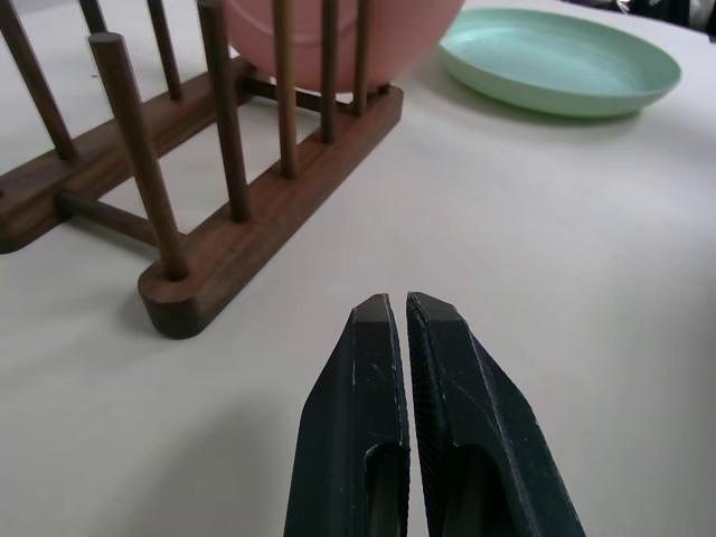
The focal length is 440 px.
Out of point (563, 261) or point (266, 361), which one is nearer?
point (266, 361)

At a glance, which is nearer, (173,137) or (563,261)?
(563,261)

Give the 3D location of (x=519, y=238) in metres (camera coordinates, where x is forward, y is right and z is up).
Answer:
(0.212, 0.078, 0.015)

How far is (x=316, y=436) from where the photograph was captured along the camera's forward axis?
63 mm

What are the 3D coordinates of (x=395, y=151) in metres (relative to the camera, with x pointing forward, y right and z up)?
(0.260, 0.022, 0.070)

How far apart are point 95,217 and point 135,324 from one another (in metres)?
0.059

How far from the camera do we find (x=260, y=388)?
0.476ft

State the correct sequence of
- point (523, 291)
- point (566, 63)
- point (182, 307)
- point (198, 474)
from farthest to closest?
point (566, 63), point (523, 291), point (182, 307), point (198, 474)

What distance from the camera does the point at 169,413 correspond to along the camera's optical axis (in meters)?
0.136

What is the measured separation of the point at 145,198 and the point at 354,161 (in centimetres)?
13.2

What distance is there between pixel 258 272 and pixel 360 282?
4.2 cm

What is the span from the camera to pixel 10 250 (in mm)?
180

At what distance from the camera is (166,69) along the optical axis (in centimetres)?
23.9

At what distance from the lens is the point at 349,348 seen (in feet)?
0.248

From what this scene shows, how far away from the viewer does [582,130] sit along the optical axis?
0.984ft

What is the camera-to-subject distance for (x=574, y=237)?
21.6 centimetres

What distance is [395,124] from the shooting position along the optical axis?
0.922ft

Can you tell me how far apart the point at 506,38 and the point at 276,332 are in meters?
0.391

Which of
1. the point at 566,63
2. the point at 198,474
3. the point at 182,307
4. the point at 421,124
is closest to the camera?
the point at 198,474

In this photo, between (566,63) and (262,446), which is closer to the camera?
(262,446)

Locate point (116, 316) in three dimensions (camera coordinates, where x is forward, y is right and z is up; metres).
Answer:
(0.161, -0.089, -0.017)

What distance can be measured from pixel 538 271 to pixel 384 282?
71 millimetres

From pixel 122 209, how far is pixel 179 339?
0.288ft
